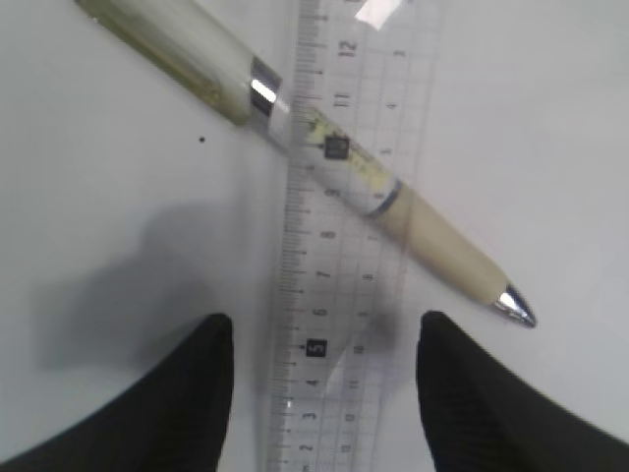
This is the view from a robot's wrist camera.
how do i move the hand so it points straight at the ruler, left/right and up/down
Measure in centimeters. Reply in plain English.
Move 0.9 centimetres right and 6.8 centimetres up to align with the ruler.
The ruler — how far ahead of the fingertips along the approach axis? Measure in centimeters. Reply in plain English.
I'd say 1.4 centimetres.
